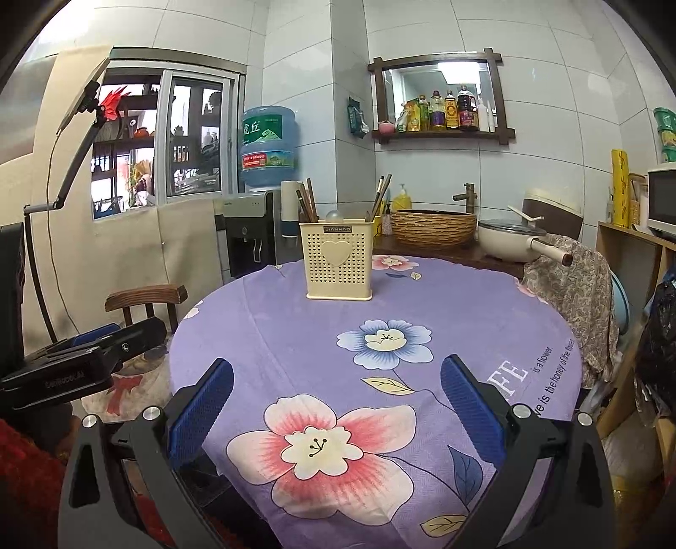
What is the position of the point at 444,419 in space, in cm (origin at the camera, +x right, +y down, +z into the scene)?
(10.0, 12.6, 20.4)

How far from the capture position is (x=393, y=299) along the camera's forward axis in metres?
0.51

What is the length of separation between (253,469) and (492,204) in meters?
1.37

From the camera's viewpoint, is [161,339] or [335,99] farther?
[335,99]

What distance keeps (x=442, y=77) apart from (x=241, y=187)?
126.8cm

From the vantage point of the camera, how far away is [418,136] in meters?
1.16

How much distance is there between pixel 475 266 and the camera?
813 millimetres

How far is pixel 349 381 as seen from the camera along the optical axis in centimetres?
28.4

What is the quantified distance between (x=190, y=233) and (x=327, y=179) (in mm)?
679

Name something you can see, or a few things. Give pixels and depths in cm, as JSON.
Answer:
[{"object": "pan", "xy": [513, 241], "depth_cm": 70.9}, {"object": "wicker basket", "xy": [433, 226], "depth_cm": 90.2}]

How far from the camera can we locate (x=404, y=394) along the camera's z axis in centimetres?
25.5

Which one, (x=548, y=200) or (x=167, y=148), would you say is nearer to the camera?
(x=548, y=200)

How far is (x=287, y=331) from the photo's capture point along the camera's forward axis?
1.318 ft

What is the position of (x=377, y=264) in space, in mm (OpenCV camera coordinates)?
(119, -59, 761)

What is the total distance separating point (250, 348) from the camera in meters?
0.35

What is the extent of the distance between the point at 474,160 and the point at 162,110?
1.52 metres

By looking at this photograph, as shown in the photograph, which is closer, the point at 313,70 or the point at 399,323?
the point at 399,323

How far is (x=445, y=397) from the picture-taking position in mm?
231
